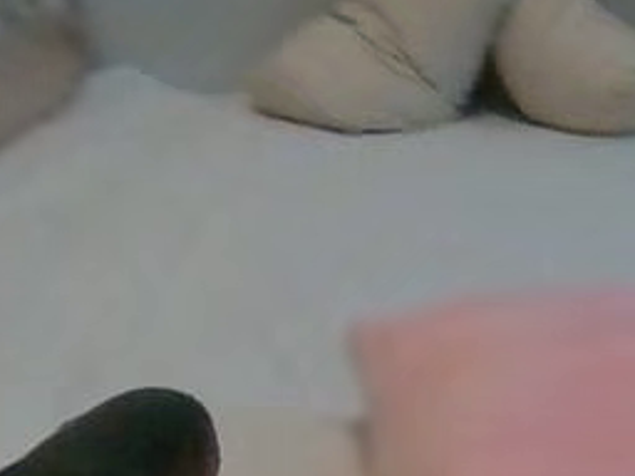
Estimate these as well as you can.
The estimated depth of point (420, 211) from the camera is 0.868m.
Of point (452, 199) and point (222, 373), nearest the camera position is point (222, 373).
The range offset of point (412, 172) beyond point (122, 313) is 0.281m.
